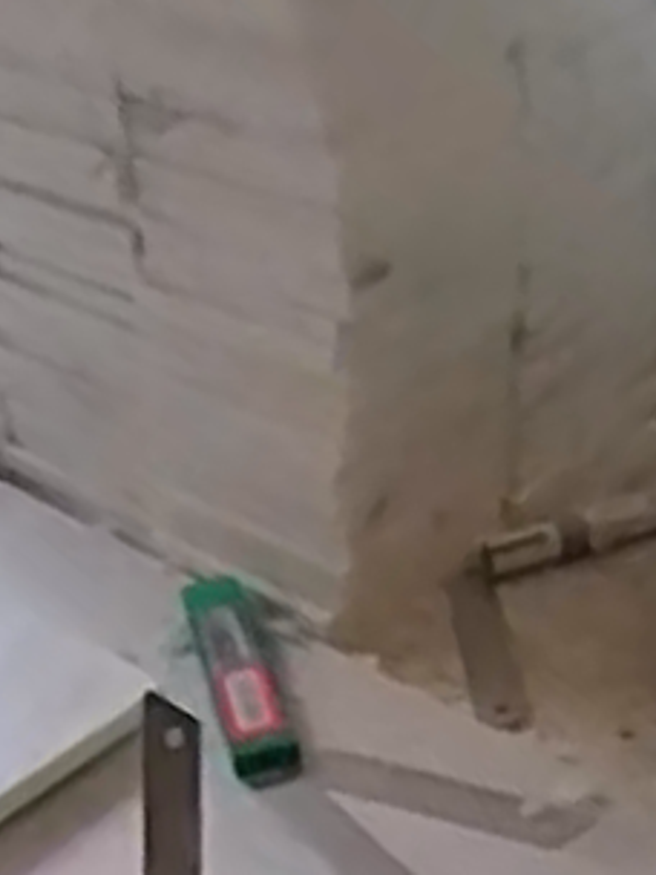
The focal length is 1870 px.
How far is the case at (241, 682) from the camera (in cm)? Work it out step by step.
Opposite edges: (209, 577), (276, 784)
True size ≈ 7.8 cm
Size in pixels = sqrt((276 - 209)^2 + (784 - 577)^2) = 218 px
Distance = focal length * true size / size in pixels = 1870 * 7.8 / 218 = 66.9 cm
